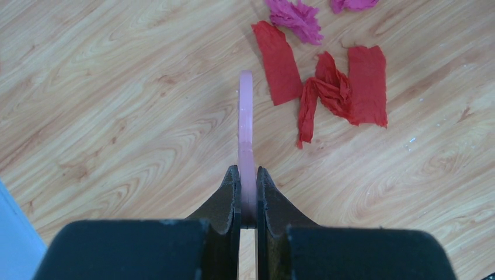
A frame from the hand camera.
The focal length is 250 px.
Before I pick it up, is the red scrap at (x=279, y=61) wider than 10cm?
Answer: No.
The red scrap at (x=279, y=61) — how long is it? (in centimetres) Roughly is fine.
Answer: From one end to the other, the red scrap at (x=279, y=61) is roughly 10cm.
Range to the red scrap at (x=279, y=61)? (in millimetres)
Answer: The red scrap at (x=279, y=61) lies at roughly 333mm from the camera.
